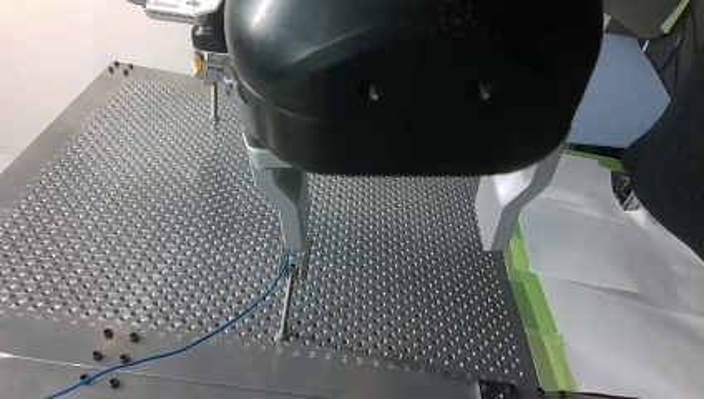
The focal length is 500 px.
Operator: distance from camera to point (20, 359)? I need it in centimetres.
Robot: 54.3
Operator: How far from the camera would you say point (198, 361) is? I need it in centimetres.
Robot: 58.2
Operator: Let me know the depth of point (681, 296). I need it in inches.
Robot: 33.1
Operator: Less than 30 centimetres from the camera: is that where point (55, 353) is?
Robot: no
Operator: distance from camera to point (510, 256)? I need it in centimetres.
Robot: 83.3
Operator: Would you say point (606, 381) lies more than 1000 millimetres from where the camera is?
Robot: no
